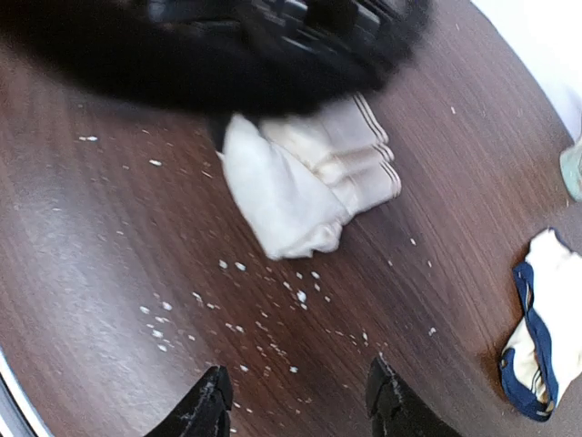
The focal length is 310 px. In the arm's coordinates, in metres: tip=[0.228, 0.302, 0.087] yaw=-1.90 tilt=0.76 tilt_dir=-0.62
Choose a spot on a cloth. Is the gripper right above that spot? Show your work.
Cloth: at (302, 175)
Where the gripper would land: (264, 353)
Error right in the image ~ 0.015 m
Error up in the image ~ 0.095 m
Image right, in the arm's axes = (cos(yaw), sin(yaw)) = (cos(-1.90), sin(-1.90)) = (-0.323, -0.946)
Image up, in the arm's axes = (-sin(yaw), cos(yaw)) = (0.946, -0.323)
Move = error right * image right + error up * image up = 0.015 * (-0.323, -0.946) + 0.095 * (0.946, -0.323) = (0.085, -0.045) m
Goal = tip + move = (0.228, 0.302) + (0.085, -0.045) = (0.313, 0.257) m
Length of the move = sqrt(0.085**2 + (-0.045)**2) = 0.096 m
Lined up (within 0.02 m)? 0.096 >= 0.02, so no
